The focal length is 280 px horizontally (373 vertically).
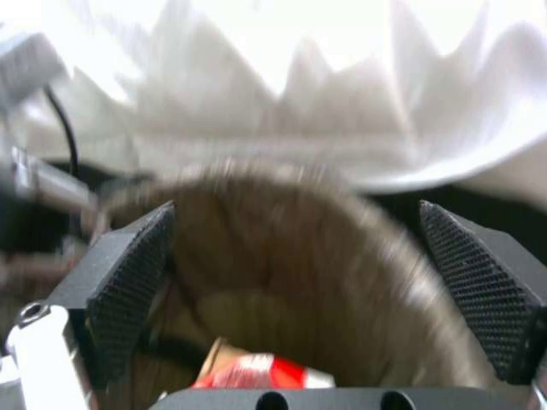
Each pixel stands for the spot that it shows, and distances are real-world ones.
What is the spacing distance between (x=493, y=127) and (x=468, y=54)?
0.117 ft

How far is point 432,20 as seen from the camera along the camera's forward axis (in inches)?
5.77

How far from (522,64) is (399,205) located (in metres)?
0.09

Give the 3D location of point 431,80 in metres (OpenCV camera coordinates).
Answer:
(0.091, -0.053, 0.157)

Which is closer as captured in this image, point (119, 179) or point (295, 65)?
point (295, 65)

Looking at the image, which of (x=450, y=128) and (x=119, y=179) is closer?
(x=450, y=128)

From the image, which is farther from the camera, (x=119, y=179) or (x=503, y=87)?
(x=119, y=179)

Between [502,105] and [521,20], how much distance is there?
0.103 ft

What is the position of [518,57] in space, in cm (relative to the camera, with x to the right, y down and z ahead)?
(12.8, -5.7, 14.2)

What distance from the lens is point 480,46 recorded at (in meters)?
0.14

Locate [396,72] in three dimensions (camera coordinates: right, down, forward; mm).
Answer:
(73, -58, 161)

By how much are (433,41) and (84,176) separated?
0.908 ft

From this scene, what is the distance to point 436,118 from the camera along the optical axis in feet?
0.54

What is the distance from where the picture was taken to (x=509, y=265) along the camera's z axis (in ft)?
0.25

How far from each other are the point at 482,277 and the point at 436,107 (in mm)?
103

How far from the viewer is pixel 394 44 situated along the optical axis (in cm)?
15.6

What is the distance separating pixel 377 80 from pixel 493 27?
0.06 metres

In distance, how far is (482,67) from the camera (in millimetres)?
148

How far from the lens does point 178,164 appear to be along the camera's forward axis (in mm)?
217

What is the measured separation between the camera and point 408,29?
0.15 meters

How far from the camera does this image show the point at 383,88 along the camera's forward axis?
0.548ft
